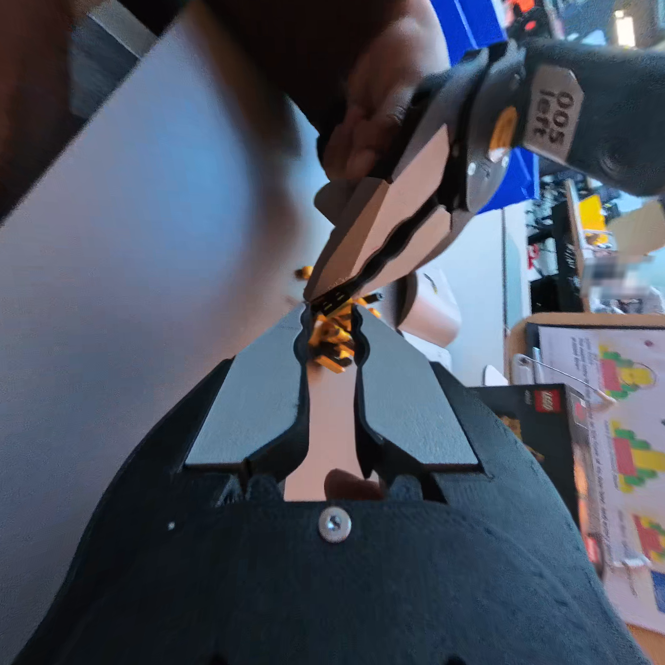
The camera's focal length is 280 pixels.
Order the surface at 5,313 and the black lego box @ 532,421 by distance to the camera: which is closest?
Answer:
the surface at 5,313
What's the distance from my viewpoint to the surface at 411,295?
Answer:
0.29 m
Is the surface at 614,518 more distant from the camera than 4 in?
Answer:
yep
